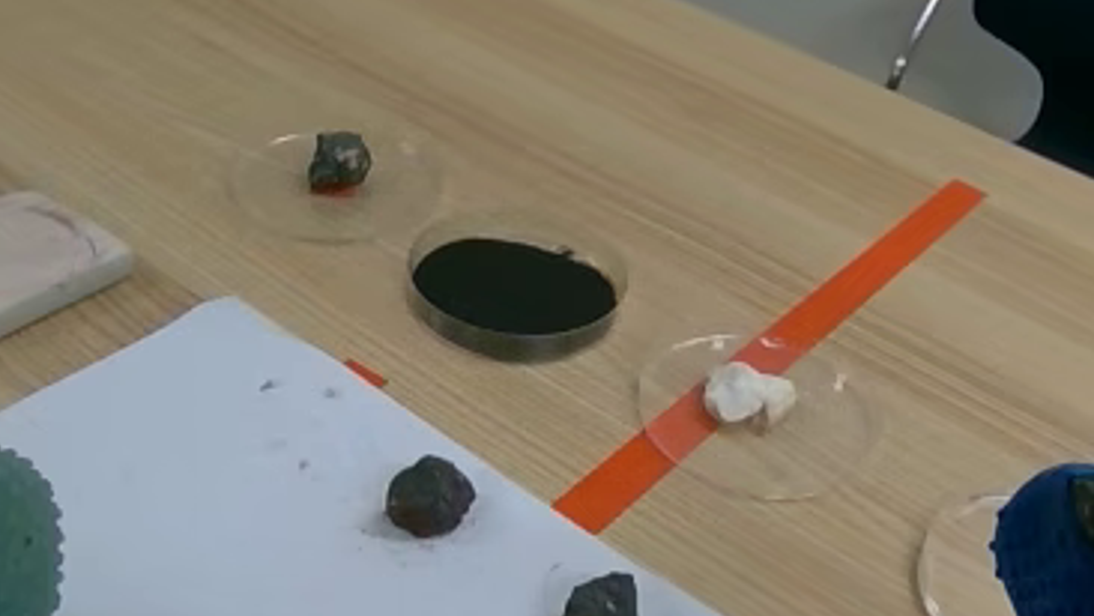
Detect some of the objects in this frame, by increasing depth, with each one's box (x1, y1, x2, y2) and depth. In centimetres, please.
- dark rock: [386, 455, 475, 538]; 37.5 cm
- white rock: [702, 362, 798, 431]; 43.9 cm
- clear petri dish: [637, 335, 882, 499]; 45.1 cm
- black powder: [412, 236, 619, 338]; 47.6 cm
- clear petri dish: [410, 212, 628, 362]; 47.6 cm
- dark rock: [308, 132, 374, 194]; 50.9 cm
- clear petri dish: [230, 117, 442, 245]; 51.9 cm

